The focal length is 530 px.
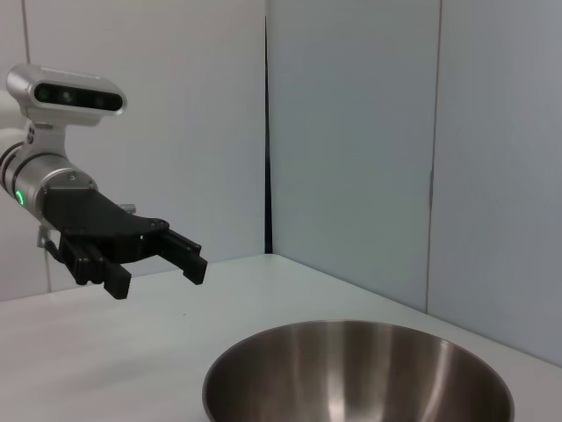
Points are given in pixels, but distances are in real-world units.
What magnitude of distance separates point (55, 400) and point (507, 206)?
0.54 metres

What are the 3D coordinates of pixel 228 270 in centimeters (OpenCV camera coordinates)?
(-10.5, 10.5, 95.8)

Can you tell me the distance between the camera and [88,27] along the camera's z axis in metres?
0.81

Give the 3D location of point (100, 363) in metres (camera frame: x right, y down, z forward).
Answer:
(-0.211, 0.172, 0.608)

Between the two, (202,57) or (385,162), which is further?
(202,57)

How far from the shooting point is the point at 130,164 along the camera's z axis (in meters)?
0.88

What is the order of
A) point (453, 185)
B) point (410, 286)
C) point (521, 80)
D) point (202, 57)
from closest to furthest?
point (521, 80)
point (453, 185)
point (410, 286)
point (202, 57)

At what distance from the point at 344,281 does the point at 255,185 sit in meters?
0.27

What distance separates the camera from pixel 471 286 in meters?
0.69

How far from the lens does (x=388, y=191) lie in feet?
2.58

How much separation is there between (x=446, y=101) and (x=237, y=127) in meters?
0.42

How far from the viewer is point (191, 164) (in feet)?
3.10

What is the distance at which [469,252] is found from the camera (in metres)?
0.69

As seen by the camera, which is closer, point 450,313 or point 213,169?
point 450,313

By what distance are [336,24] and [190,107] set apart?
284 millimetres

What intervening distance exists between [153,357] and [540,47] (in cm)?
55.3

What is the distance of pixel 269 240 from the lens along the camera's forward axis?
107.3 cm

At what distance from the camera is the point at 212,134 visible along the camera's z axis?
37.76 inches

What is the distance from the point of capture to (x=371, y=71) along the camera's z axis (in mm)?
787

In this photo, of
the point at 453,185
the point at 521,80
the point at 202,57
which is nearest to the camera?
the point at 521,80

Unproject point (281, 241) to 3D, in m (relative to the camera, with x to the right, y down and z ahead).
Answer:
(-0.011, 0.058, 1.045)

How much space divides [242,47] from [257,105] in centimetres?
10.7

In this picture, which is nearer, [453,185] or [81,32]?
[453,185]
